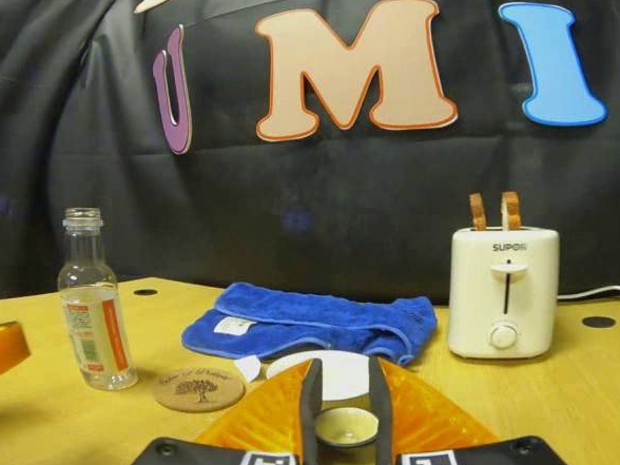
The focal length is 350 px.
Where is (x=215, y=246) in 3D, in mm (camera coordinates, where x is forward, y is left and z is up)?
(764, 222, -38)

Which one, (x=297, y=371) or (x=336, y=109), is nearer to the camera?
(x=297, y=371)

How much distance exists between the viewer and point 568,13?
1.225 ft

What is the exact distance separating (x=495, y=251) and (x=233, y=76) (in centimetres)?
66.9

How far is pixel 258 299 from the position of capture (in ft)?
1.867

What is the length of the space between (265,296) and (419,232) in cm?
30.3

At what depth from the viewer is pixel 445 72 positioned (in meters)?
0.508

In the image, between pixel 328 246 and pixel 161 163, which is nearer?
pixel 328 246

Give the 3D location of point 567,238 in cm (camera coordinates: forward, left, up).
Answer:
(45.8, -44.4, -1.9)

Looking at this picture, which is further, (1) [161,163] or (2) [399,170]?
(1) [161,163]

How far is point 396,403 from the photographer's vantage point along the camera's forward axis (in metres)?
0.099

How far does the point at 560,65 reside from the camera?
41.1 centimetres

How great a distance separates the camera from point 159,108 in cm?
78.8

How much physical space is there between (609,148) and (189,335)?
770mm

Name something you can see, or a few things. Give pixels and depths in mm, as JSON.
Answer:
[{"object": "blue towel", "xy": [316, 321], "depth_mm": 442}, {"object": "white toaster", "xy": [504, 291], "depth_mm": 316}, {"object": "teacup lid", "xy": [346, 426], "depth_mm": 110}]

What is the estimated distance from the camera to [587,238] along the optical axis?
43.9cm

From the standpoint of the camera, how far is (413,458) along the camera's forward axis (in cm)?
6.5

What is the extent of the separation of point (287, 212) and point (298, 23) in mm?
458
